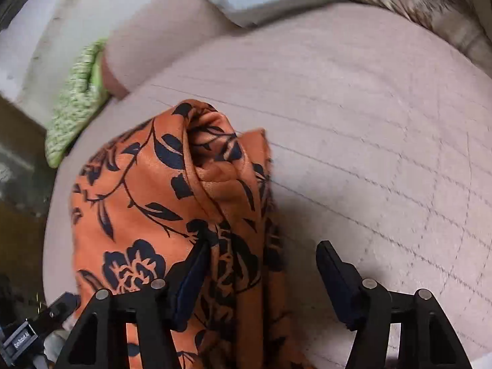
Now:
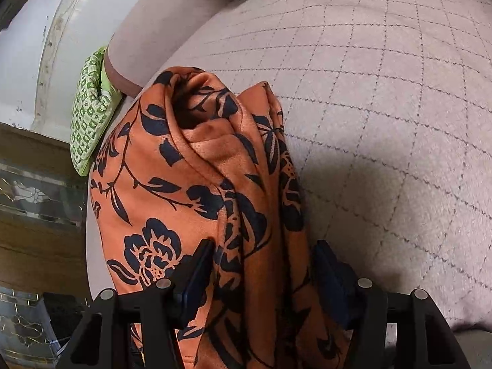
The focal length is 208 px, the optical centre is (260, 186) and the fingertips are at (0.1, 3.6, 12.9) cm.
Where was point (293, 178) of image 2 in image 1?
[276, 224]
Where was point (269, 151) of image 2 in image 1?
[261, 199]
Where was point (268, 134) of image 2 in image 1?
[262, 183]
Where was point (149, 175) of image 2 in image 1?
[149, 199]
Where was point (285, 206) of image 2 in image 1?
[268, 248]
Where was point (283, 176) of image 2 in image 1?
[267, 221]
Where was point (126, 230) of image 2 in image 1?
[108, 246]
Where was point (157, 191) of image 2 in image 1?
[154, 216]
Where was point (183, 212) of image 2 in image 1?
[176, 240]
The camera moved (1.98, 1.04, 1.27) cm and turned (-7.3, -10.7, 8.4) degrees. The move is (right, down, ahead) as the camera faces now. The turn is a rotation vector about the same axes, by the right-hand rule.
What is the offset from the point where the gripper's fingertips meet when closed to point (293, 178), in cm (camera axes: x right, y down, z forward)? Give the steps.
Same point in image 1: (276, 224)
Lens distortion: small
Corrected for the turn = (276, 224) rotated by (7.3, 10.7, -8.4) degrees = (319, 192)
Shift in x = 319 - 293 = 26 px
Pixels from centre = 319 - 260 = 59 px
Depth = (focal length * move right - pixels from centre * move ahead) / shift = (208 * 1.98 - 59 * 1.27) / 26 = (411.84 - 74.93) / 26 = 336.91 / 26 = 13.0 cm
Right of the camera = (x - centre x) * depth / focal length = (293 - 260) * 13.0 / 208 = 2.1 cm
Down from the camera = (y - centre y) * depth / focal length = (178 - 186) * 13.0 / 208 = -0.5 cm
Offset = (right, down, depth) - fingertips = (2.1, -0.5, 13.0) - (0.1, 3.6, 12.9) = (2.0, -4.1, 0.1) cm
Between the fingers? no
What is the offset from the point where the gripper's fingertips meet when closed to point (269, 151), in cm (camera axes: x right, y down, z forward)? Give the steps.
Same point in image 1: (261, 199)
Lens distortion: small
Corrected for the turn = (261, 199) rotated by (7.3, 10.7, -8.4) degrees = (300, 169)
Shift in x = 300 - 269 = 31 px
Pixels from centre = 300 - 260 = 40 px
Depth = (focal length * move right - pixels from centre * move ahead) / shift = (208 * 1.98 - 40 * 1.27) / 31 = (411.84 - 50.8) / 31 = 361.04 / 31 = 11.6 cm
Right of the camera = (x - centre x) * depth / focal length = (269 - 260) * 11.6 / 208 = 0.5 cm
Down from the camera = (y - centre y) * depth / focal length = (151 - 186) * 11.6 / 208 = -2.0 cm
Offset = (right, down, depth) - fingertips = (0.5, -2.0, 11.6) - (0.1, 3.6, 12.9) = (0.4, -5.6, -1.3) cm
Between the fingers? no
